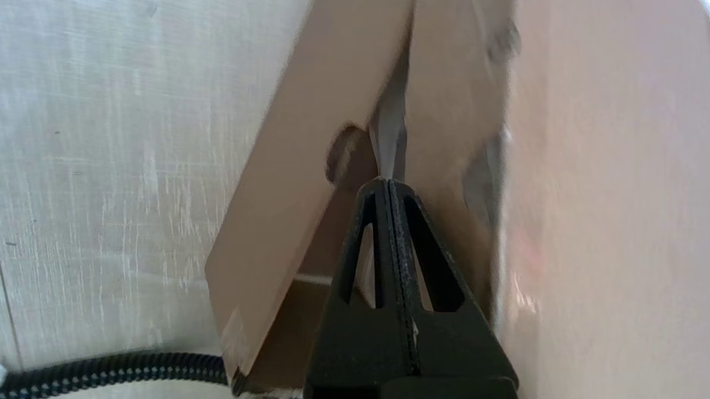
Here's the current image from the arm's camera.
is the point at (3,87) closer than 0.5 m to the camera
Yes
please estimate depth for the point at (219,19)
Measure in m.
0.264 m or so.
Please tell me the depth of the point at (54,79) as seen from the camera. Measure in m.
0.235 m from the camera.
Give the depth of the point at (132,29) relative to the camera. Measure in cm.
24.3 cm from the camera.
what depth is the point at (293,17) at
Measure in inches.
It's 11.2 in away.
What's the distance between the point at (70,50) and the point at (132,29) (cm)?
Around 3.8 cm.
